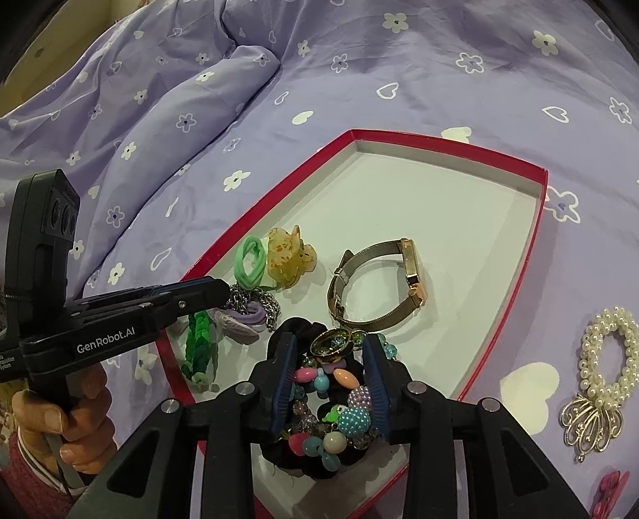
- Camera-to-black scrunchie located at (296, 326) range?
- I'd say 5.6 inches.
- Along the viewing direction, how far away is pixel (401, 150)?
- 9.1 inches or so.
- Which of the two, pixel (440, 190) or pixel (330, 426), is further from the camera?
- Pixel (440, 190), it's more distant.
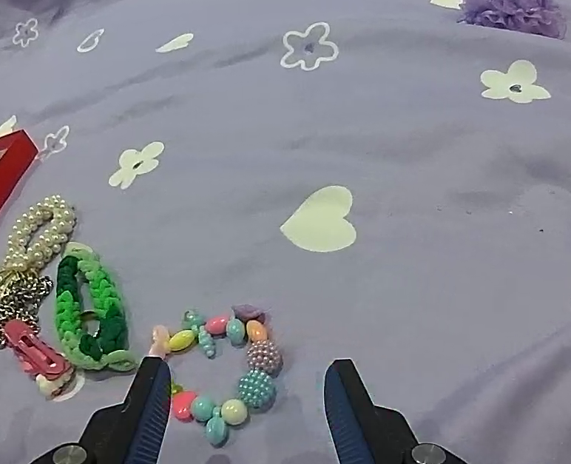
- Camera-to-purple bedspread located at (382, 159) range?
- I'd say 8.9 inches.
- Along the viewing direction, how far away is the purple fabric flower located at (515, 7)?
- 9.7 inches or so.
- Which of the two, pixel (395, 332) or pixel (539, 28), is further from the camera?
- Pixel (539, 28), it's more distant.
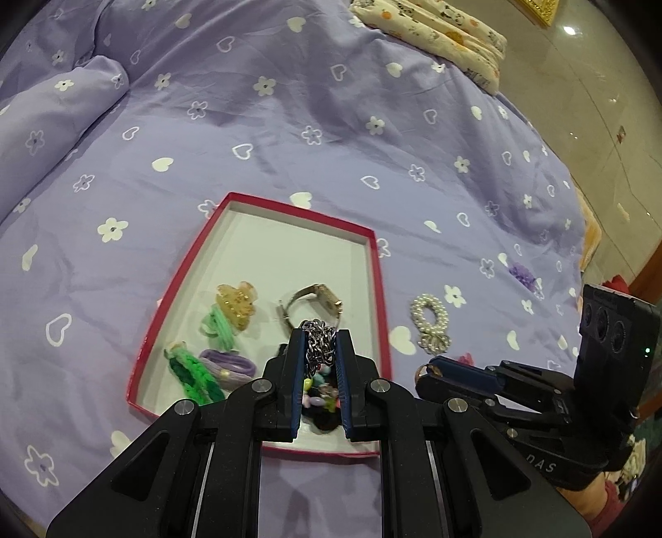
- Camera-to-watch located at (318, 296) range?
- I'd say 10.7 inches.
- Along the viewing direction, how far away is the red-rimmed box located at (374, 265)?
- 12.5 inches or so.
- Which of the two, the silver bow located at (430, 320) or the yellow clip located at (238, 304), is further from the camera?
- The silver bow, it's more distant.
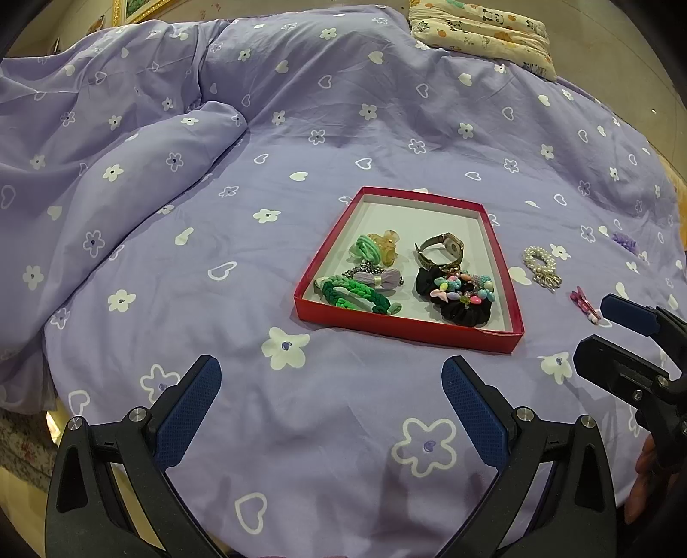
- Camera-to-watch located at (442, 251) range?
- I'd say 12.8 inches.
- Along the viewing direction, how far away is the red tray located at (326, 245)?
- 12.1 inches or so.
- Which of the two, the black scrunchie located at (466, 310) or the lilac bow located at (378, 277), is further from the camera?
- The lilac bow, it's more distant.
